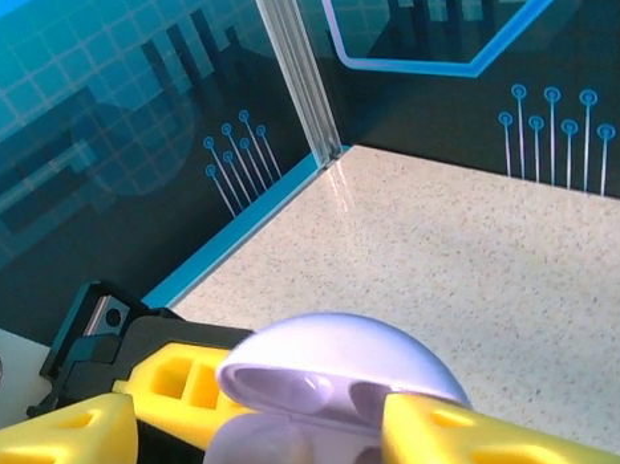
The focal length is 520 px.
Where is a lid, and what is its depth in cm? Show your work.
Position in the image: (316, 365)
Opposite edges: (232, 352), (459, 384)
Apparent size = √((459 - 232)² + (384 - 352)²) = 229 px
Actual size ≈ 4.1 cm
Distance from the camera = focal length · actual size / apparent size = 520 · 4.1 / 229 = 9.3 cm
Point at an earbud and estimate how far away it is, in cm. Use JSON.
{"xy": [271, 462], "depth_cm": 10.3}
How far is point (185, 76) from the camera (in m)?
0.727
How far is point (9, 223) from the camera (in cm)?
63.5
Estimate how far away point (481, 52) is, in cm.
59.8
